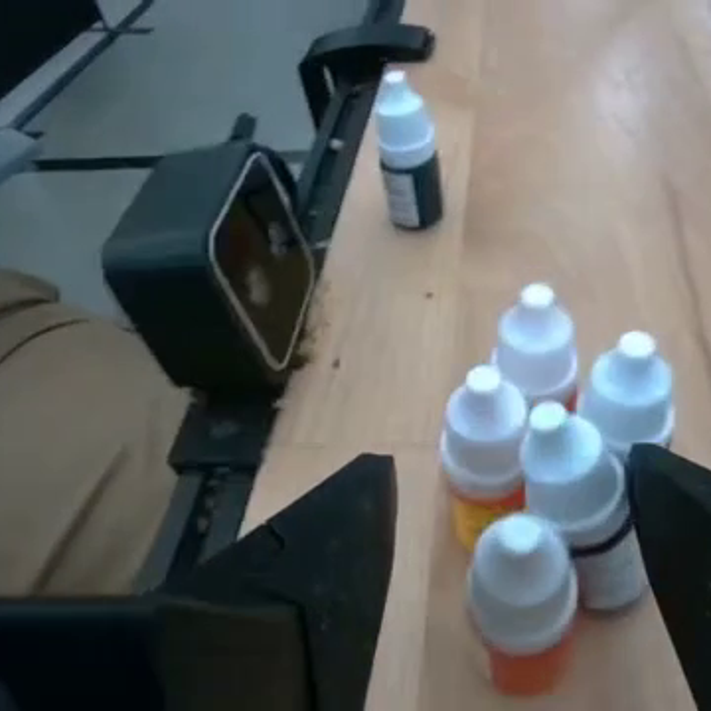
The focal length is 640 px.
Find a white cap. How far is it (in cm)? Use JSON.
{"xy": [522, 581], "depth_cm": 9.5}
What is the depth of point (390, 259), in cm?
20.3
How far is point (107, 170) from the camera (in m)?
1.755
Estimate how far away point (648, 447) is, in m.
0.104
